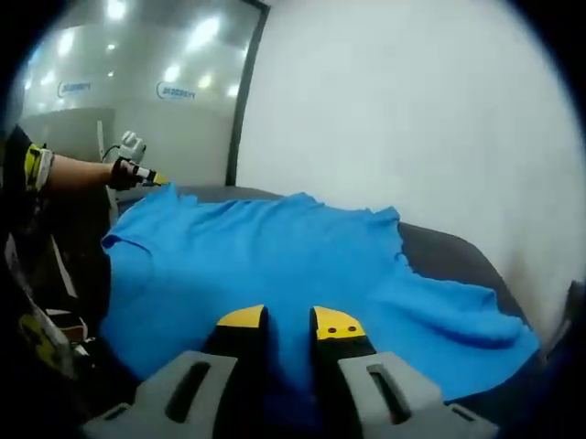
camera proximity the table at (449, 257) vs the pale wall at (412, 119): the table
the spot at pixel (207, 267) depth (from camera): 160 millimeters
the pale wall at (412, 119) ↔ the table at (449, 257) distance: 496 millimeters
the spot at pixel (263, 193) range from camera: 852 millimeters
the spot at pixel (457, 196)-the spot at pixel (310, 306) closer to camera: the spot at pixel (310, 306)
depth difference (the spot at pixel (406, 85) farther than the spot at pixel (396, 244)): 200 millimeters
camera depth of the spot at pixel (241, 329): 78 millimeters
